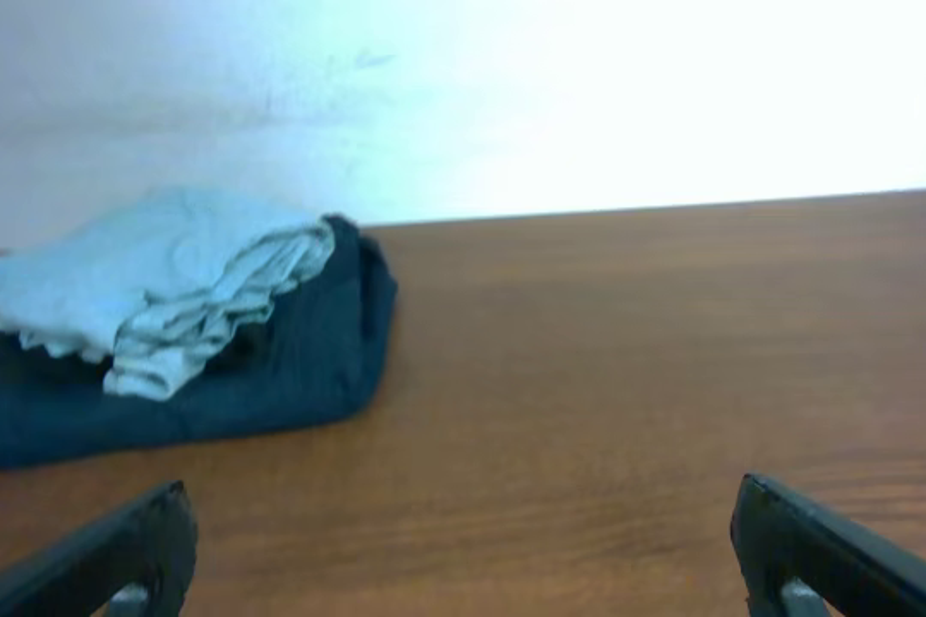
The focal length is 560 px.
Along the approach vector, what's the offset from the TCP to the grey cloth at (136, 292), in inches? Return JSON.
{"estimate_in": 9}
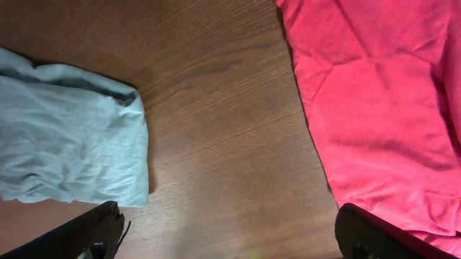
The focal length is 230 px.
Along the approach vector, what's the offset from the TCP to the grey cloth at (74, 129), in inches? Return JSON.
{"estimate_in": 8}
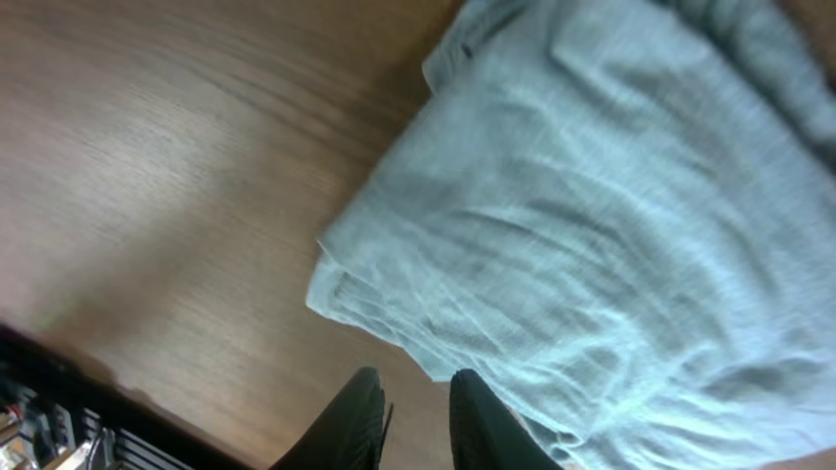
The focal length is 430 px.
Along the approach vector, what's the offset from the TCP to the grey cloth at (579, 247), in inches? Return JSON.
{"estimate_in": 3}
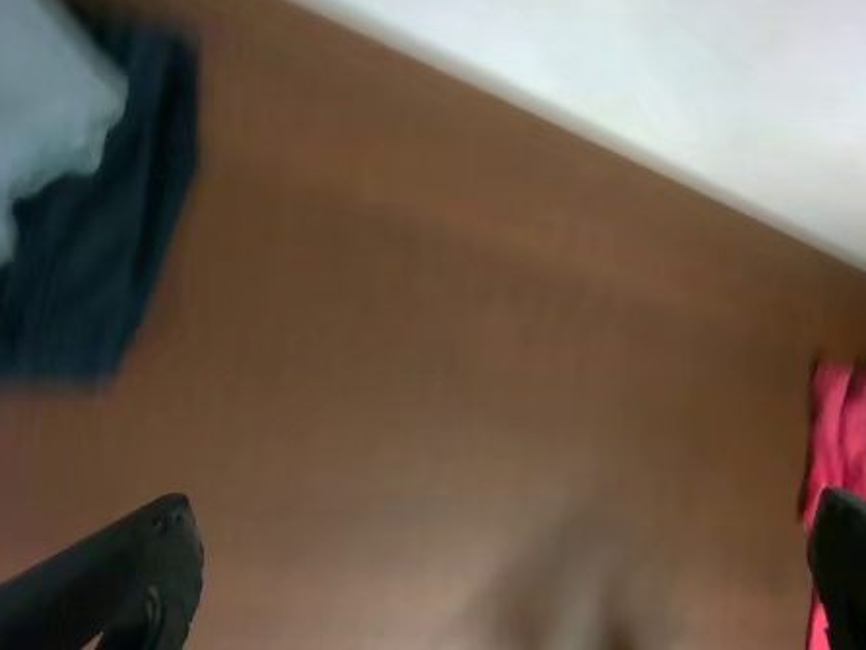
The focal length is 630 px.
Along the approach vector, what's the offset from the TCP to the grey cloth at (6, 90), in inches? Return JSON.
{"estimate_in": 10}
